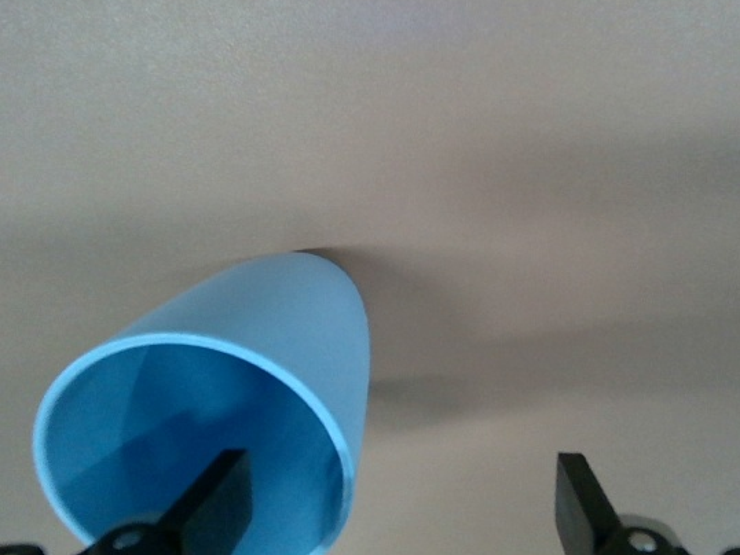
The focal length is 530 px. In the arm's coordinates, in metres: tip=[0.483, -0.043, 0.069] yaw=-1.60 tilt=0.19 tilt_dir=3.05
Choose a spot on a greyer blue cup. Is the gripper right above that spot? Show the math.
Greyer blue cup: at (227, 394)
Spot straight below the gripper: (419, 356)
Offset right in the picture ~ -0.071 m
Offset up in the picture ~ 0.002 m
Picture right, in the arm's axes = (cos(yaw), sin(yaw)) = (cos(-1.60), sin(-1.60)) = (-0.029, -1.000)
Picture up, in the arm's axes = (-sin(yaw), cos(yaw)) = (1.000, -0.029)
Move = offset right * picture right + offset up * picture up = -0.071 * (-0.029, -1.000) + 0.002 * (1.000, -0.029) = (0.004, 0.071) m
Goal = tip + move = (0.483, -0.043) + (0.004, 0.071) = (0.487, 0.028) m
Length of the move = sqrt(0.004**2 + 0.071**2) = 0.071 m
Lined up (within 0.02 m)? 0.071 >= 0.02, so no
